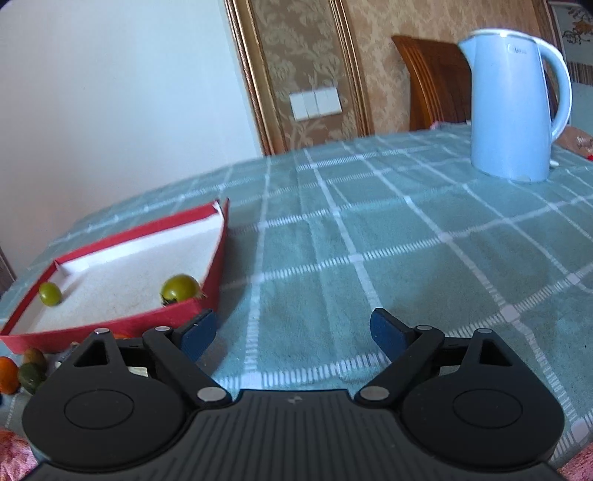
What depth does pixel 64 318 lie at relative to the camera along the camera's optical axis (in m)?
0.245

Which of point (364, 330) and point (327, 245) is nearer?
point (364, 330)

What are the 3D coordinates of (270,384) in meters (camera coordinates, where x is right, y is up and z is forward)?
(-0.014, -0.082, 0.152)

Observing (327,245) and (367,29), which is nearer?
(327,245)

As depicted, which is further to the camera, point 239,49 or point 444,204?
point 239,49

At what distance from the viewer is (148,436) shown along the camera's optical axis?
0.039 meters

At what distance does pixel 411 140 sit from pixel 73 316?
2.296ft

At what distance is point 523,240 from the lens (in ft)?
0.662

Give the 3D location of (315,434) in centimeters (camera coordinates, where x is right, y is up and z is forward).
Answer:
(0.4, -3.6, 4.4)

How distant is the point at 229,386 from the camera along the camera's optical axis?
0.154 metres

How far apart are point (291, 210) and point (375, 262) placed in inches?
6.24

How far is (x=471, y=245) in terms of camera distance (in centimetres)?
21.9

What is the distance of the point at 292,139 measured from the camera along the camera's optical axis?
2.873 ft

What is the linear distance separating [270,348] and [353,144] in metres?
0.546

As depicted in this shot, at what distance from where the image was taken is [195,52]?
28.23 inches

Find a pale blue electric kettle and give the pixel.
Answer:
(515, 104)

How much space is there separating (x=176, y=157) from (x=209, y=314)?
0.888 m

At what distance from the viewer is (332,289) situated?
214 millimetres
